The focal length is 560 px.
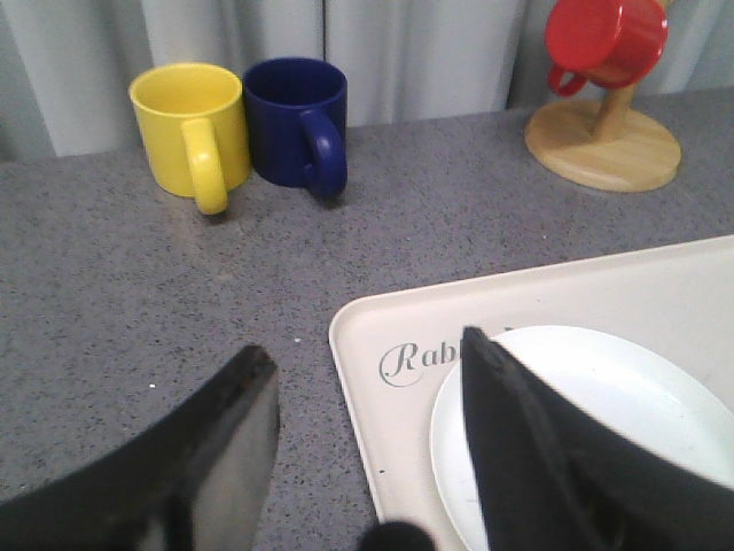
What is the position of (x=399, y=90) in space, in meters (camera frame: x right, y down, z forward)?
(0.033, -0.165, 0.581)

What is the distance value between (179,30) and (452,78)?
0.874 feet

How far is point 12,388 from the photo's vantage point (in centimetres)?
35.0

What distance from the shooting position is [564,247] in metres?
0.461

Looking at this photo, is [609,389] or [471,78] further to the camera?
[471,78]

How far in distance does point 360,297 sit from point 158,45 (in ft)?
0.939

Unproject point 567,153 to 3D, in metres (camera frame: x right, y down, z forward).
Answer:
(0.192, -0.093, 0.544)

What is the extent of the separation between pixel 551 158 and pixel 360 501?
368 millimetres

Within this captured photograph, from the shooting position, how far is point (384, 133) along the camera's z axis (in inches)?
22.86

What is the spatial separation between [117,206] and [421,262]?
26.2cm

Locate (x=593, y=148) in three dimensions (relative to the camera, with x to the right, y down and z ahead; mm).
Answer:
(220, -99, 552)

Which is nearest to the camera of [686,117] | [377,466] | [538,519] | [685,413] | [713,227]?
[538,519]

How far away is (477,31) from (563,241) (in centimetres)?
22.7

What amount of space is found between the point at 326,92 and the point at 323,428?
1.008 feet

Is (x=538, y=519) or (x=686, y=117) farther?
(x=686, y=117)

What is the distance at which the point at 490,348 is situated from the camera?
11.6 centimetres

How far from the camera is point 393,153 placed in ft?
1.823

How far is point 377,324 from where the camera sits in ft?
1.296

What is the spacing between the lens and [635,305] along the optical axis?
16.32 inches

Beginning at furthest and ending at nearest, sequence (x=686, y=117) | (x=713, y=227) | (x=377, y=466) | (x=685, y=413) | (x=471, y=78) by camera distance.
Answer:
(x=686, y=117) → (x=471, y=78) → (x=713, y=227) → (x=685, y=413) → (x=377, y=466)

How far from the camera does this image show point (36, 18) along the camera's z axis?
0.446 m

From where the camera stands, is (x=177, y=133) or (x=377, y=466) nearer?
(x=377, y=466)

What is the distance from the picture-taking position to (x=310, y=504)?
0.306 m
